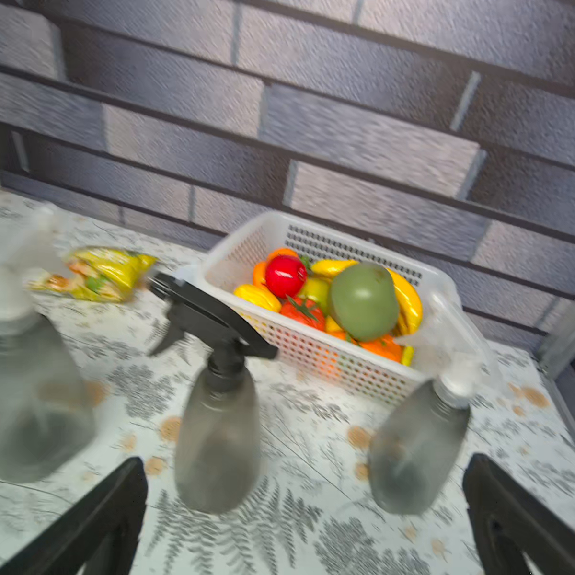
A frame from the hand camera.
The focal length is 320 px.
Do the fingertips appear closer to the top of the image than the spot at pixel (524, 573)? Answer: Yes.
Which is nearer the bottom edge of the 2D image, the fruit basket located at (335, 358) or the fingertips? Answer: The fingertips are nearer the bottom of the 2D image than the fruit basket located at (335, 358).
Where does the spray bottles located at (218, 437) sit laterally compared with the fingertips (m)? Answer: Approximately 0.07 m left.
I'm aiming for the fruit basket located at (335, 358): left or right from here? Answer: Going by the photo, right.
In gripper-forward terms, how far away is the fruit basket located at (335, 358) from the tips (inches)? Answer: Something like 10 in.
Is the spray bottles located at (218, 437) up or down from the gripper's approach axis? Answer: Move the gripper down.
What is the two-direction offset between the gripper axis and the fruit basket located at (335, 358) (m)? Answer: It's 0.04 m right and 0.16 m down.
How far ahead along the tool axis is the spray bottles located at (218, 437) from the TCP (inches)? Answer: Still 4 in.
